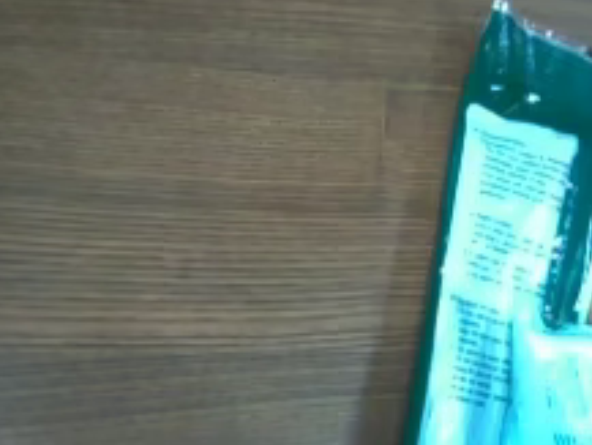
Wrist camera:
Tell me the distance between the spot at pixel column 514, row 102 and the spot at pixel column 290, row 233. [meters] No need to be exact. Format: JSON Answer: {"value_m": 0.11}
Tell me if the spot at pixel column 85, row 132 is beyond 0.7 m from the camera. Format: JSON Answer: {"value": false}
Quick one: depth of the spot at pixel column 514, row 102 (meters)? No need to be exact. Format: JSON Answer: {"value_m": 0.36}
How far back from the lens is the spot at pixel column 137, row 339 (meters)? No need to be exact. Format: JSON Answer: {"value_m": 0.31}
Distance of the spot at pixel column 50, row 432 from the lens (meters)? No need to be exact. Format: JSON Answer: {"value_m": 0.30}
